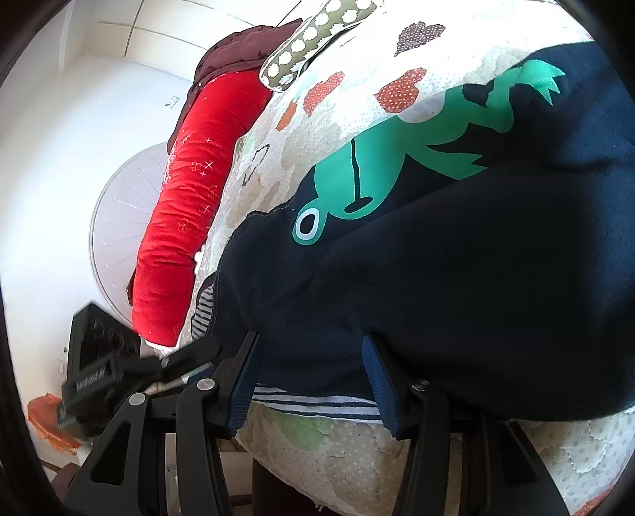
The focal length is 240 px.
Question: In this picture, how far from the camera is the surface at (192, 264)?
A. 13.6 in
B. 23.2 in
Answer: B. 23.2 in

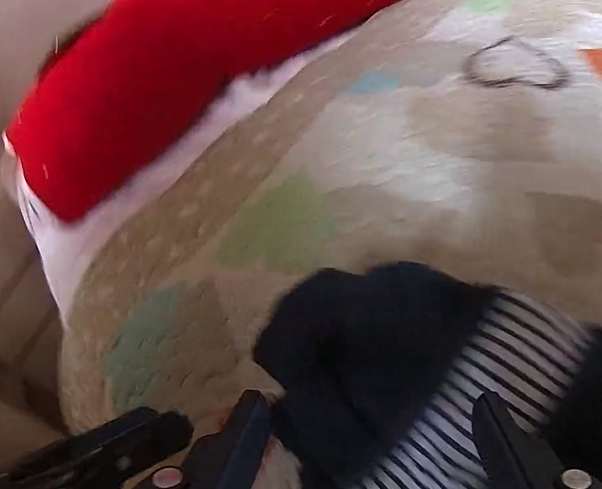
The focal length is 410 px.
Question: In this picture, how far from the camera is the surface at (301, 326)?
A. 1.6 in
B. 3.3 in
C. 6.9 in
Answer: C. 6.9 in

